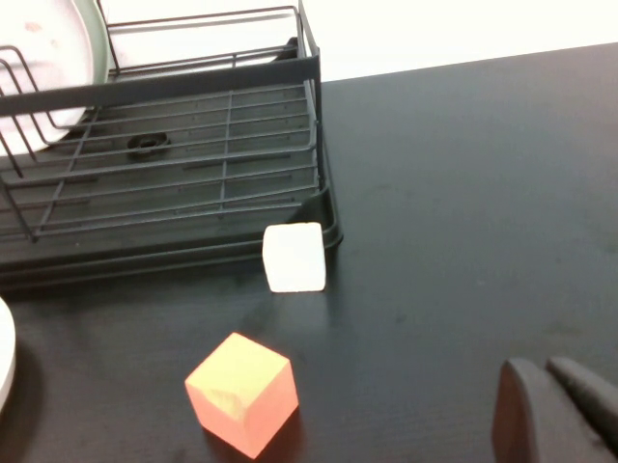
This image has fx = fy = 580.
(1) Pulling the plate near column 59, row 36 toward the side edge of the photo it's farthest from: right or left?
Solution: right
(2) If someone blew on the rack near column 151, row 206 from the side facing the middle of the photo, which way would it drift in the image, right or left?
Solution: left
